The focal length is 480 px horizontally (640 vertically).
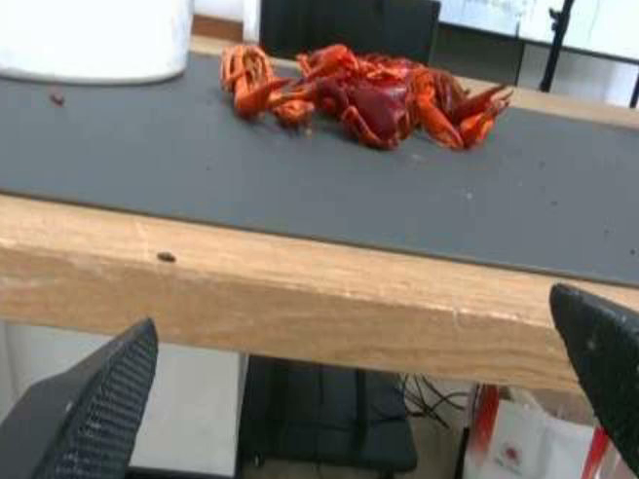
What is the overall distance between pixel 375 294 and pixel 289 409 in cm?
110.1

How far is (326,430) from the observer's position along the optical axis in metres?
1.18

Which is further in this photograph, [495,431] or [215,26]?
[495,431]

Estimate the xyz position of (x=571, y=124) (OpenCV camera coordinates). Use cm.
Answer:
(27.3, -9.3, 52.3)

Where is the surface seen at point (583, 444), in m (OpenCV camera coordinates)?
(0.534, 0.311, 0.944)

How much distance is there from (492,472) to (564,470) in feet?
0.47

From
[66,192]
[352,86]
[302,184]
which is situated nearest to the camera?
[66,192]

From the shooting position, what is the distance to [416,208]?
22.2cm

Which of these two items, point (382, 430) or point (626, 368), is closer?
point (626, 368)

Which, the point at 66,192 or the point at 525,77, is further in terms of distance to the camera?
the point at 525,77

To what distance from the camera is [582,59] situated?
2895 mm

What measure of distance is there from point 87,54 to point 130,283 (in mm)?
215

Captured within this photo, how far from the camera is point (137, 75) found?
0.34 m

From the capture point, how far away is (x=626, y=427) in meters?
0.09

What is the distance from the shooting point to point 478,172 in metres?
0.29

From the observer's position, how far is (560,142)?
16.58 inches

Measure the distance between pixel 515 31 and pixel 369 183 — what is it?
8.559ft

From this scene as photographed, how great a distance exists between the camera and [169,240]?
16.1cm

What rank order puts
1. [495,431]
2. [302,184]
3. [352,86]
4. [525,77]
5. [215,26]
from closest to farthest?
[302,184], [352,86], [215,26], [495,431], [525,77]

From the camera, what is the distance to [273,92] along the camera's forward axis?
0.994ft

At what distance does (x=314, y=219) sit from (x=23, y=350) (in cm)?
96.4

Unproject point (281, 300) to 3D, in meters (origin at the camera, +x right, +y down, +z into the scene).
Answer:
(-0.012, 0.015, 0.151)

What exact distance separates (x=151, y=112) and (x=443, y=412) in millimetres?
1293
